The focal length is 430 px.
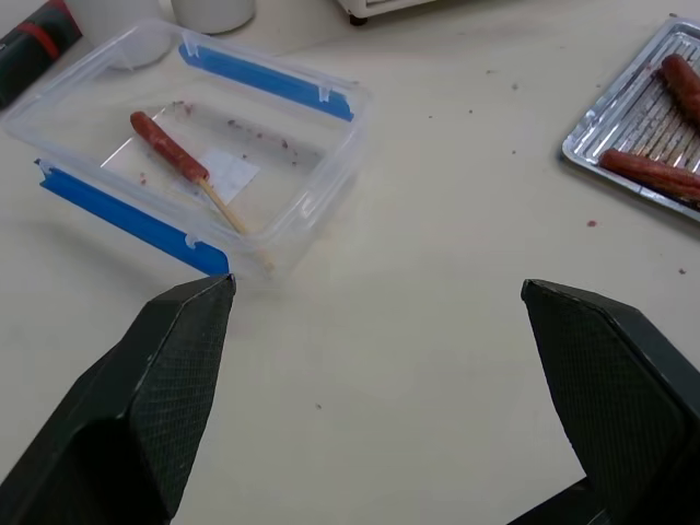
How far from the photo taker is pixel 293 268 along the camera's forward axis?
0.275 m

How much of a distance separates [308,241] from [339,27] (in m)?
0.259

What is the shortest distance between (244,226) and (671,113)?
1.099 ft

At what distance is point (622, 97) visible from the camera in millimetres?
338

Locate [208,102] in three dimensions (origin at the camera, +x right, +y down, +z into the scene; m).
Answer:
(-0.113, -0.135, 0.354)

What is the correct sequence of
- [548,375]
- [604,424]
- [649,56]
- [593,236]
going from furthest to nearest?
[649,56] > [593,236] > [548,375] > [604,424]

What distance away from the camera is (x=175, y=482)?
0.222ft

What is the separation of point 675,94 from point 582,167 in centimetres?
12.0

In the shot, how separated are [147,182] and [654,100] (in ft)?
1.299

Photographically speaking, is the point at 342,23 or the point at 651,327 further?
the point at 342,23

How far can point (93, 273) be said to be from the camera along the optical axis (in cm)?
27.5

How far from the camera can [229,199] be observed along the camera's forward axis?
297mm

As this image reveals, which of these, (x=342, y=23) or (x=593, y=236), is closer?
(x=593, y=236)

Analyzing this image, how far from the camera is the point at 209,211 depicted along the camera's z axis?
291mm

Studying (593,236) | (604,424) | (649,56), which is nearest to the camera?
(604,424)

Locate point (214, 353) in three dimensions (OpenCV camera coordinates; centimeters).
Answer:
(-2.7, 1.8, 8.9)

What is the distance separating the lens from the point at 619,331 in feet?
0.226

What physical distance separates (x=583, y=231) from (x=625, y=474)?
252mm

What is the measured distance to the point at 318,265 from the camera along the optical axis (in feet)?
0.904

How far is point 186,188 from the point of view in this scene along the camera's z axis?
304 mm

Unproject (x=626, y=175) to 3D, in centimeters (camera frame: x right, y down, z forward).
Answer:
(19.4, -6.3, 29.4)

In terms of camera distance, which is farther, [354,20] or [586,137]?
[354,20]

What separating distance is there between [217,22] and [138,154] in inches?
5.76
